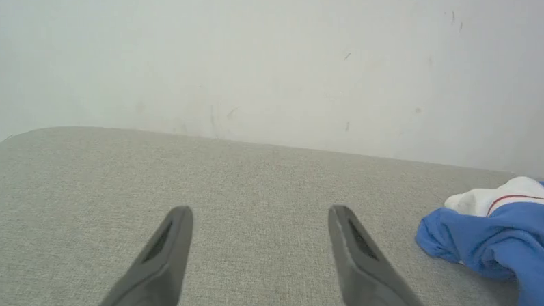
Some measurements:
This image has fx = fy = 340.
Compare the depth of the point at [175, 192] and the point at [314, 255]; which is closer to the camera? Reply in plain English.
Of the point at [175, 192] and the point at [314, 255], the lower depth value goes to the point at [314, 255].

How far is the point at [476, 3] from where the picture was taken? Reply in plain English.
The point at [476, 3] has a depth from the camera of 0.554 m.

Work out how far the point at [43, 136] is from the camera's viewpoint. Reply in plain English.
The distance between the lens and the point at [43, 136] is 0.480 m.

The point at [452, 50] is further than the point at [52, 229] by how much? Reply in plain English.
The offset in depth of the point at [452, 50] relative to the point at [52, 229] is 0.303 m.

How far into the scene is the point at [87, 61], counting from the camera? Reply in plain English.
From where the picture was taken, the point at [87, 61] is about 0.628 m away.

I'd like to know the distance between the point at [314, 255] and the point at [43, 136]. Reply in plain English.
The actual distance between the point at [314, 255] and the point at [43, 136] is close to 0.433 m.

